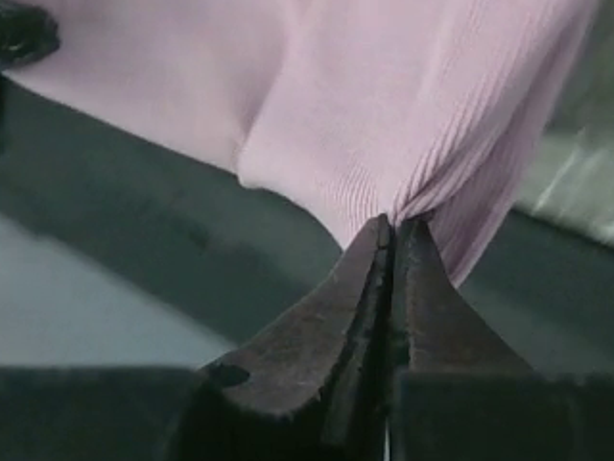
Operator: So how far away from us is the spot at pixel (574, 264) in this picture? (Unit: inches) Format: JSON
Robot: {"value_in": 8.7}
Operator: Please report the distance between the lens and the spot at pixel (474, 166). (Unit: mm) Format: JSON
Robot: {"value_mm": 149}
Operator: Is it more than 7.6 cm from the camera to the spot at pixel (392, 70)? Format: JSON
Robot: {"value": true}
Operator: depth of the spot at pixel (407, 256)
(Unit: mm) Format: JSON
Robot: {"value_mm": 122}
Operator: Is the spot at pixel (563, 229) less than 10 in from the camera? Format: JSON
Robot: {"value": true}
